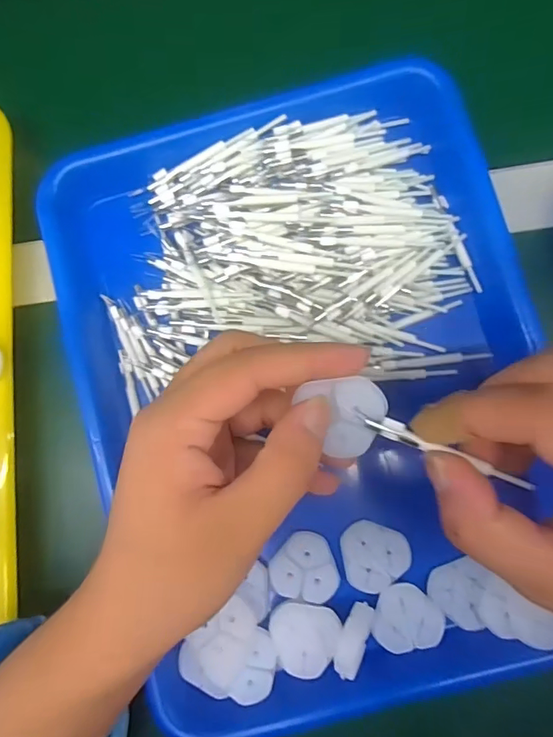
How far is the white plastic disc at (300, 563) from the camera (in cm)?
26.9
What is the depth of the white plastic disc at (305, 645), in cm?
25.9
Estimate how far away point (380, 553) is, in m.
0.266
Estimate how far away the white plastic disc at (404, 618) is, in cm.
26.3
